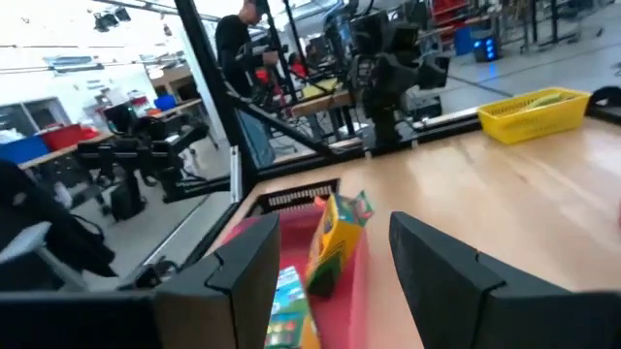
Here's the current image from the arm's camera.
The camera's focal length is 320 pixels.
forward end effector travel left to the crayon box at (339,233) (m): 0.185
